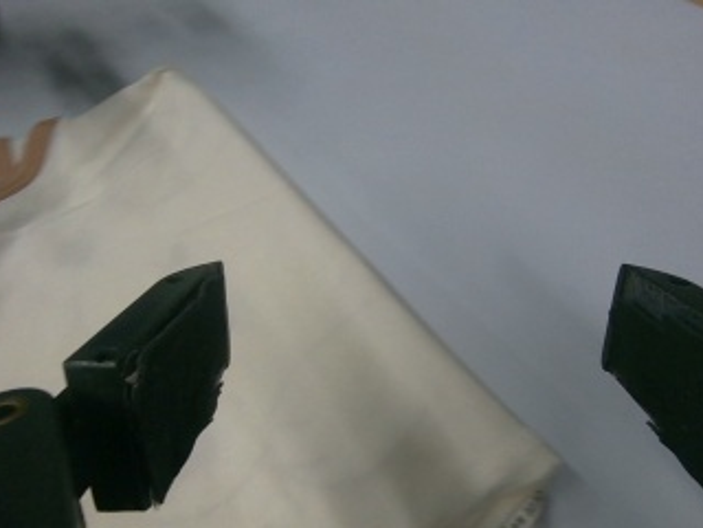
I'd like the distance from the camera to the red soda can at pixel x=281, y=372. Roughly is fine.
Not in view
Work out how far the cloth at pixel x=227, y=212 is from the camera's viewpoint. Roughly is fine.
Approx. 22 centimetres
